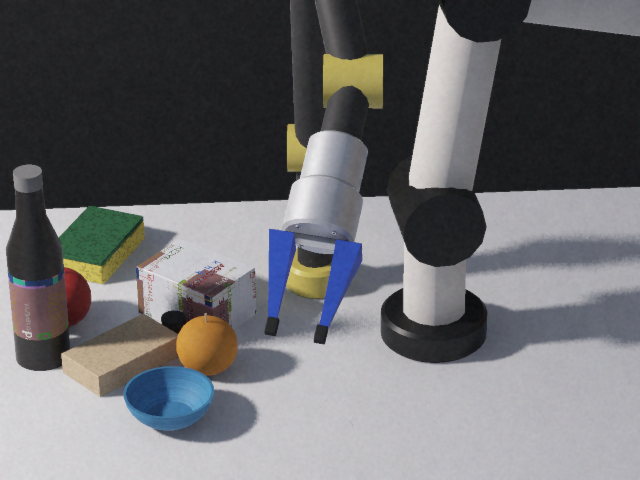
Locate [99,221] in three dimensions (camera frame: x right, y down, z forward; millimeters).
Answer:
(-259, -22, 2698)

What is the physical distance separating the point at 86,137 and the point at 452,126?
81.9 centimetres

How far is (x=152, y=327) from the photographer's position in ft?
8.23

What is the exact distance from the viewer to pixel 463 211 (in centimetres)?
240.6

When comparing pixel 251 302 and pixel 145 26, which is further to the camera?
pixel 145 26

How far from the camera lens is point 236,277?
2530 millimetres

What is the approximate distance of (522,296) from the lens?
2.61m

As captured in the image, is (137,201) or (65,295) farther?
(137,201)

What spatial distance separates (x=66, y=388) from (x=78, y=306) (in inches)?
4.36

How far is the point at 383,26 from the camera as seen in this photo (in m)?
3.00

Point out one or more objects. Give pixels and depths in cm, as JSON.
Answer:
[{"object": "bowl", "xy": [169, 397], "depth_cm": 243.0}, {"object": "bottle", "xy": [36, 278], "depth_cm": 242.6}]

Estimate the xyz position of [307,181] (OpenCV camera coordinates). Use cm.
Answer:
(-1.2, -5.5, 214.3)

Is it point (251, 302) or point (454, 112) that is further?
point (251, 302)

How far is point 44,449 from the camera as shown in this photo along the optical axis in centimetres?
236.3

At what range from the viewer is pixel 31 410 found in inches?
95.40

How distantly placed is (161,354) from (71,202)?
0.67 metres

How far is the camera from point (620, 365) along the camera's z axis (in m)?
2.48

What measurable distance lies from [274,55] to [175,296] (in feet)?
1.88
